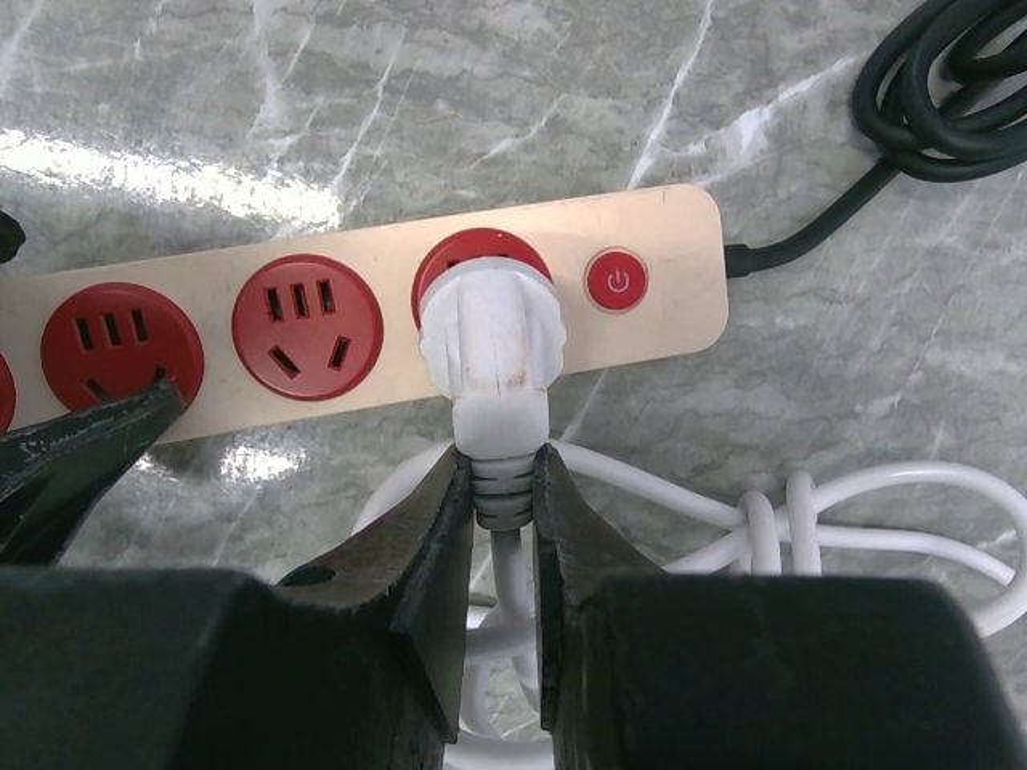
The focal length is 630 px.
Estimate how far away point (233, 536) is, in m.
0.20
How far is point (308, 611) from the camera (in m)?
0.04
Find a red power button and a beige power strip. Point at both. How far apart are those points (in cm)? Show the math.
Red power button: pixel (615, 281), depth ≈ 16.6 cm
Beige power strip: pixel (682, 305), depth ≈ 17.1 cm
Gap in the image plane ≈ 2.0 cm
Depth gap = 17.1 − 16.6 = 0.5 cm
Distance = √(gap in the image plane² + depth gap²) = √(2.0² + 0.5²) = 2.1 cm
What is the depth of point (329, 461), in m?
0.20
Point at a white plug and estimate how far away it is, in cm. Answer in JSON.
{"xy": [490, 345], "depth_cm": 12.8}
